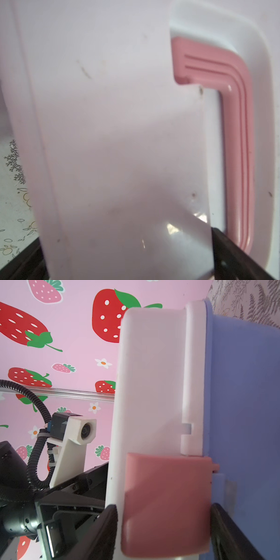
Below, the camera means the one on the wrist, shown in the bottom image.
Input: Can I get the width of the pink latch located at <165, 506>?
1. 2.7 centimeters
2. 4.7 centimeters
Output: 2.
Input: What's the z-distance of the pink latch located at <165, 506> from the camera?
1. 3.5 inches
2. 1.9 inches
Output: 1.
